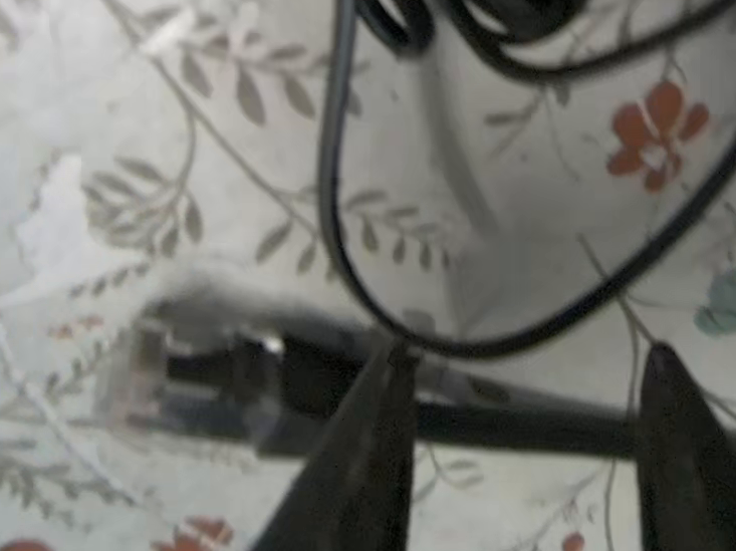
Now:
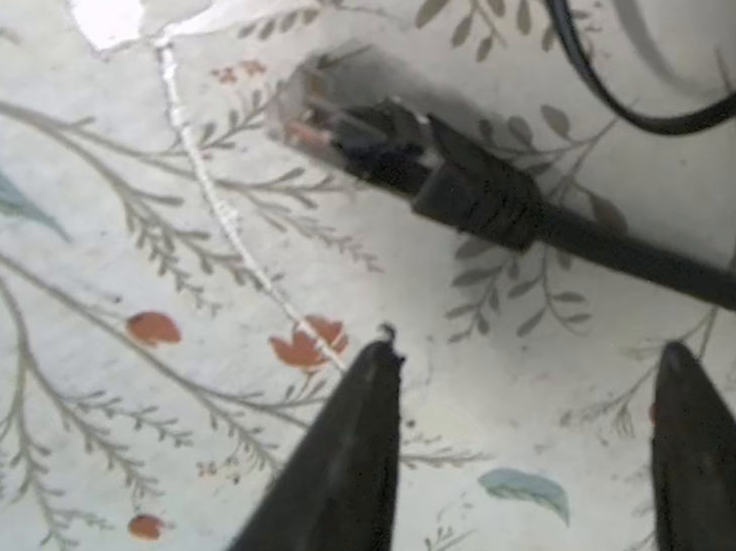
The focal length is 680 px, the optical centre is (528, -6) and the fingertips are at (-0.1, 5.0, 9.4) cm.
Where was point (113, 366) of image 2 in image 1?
out of view
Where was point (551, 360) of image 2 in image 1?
[451, 520]
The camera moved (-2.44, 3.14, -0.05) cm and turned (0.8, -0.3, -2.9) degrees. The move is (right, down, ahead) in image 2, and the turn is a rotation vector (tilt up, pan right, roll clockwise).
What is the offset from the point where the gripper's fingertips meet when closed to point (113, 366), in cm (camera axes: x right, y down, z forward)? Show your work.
Match in image 1: out of view, so can't triangulate
Depth ~ 11.0 cm
Right of the camera ~ -6.7 cm
Down from the camera ~ 5.7 cm
Offset = (right, down, depth) - fingertips = (-6.7, 5.7, 11.0) - (-0.1, 5.0, 9.4) = (-6.6, 0.7, 1.6) cm
Between the fingers? no
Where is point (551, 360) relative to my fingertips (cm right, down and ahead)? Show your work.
Match in image 1: (451, 520)
Lens distortion: small
Without the rotation = (451, 520) rotated by (-0.8, 0.3, 2.9) degrees = (427, 530)
Shift in y = 530 - 360 = 170 px
Pixels from centre = 530 - (-6) = 536 px
Depth = (focal length * move down - pixels from centre * move ahead) / shift = (680 * 3.14 - 536 * (-0.05)) / 170 = (2135.2 - (-26.8)) / 170 = 2162 / 170 = 12.7 cm
Right of the camera ~ 0.4 cm
Down from the camera ~ 6.4 cm
Offset = (right, down, depth) - fingertips = (0.4, 6.4, 12.7) - (-0.1, 5.0, 9.4) = (0.5, 1.4, 3.3) cm
Between the fingers? no
